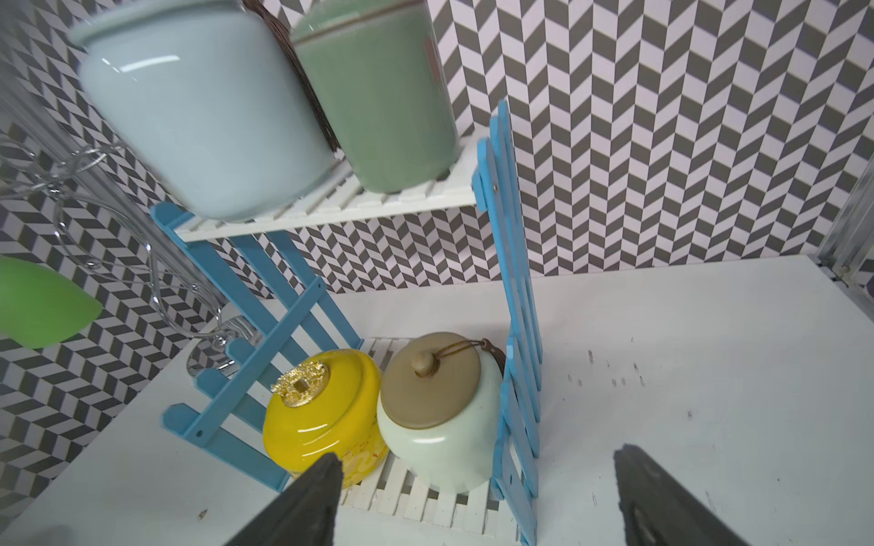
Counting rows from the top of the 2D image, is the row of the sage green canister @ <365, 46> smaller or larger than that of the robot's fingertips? smaller
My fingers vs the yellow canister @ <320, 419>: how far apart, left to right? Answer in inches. 5.4 inches left
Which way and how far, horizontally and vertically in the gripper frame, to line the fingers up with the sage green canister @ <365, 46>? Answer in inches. 2.0 inches left; 4.7 inches up
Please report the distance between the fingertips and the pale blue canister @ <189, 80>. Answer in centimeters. approximately 24.1 centimeters
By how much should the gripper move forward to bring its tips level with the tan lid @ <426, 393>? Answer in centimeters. approximately 13.9 centimeters
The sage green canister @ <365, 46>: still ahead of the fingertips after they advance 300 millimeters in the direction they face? no
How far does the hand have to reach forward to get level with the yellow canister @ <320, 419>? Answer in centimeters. approximately 14.4 centimeters
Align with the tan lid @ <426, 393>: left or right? left
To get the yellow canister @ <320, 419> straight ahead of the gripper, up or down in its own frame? down
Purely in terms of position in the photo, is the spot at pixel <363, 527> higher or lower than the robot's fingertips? lower
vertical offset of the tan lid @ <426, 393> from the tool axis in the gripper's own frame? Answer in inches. 4.4 inches down
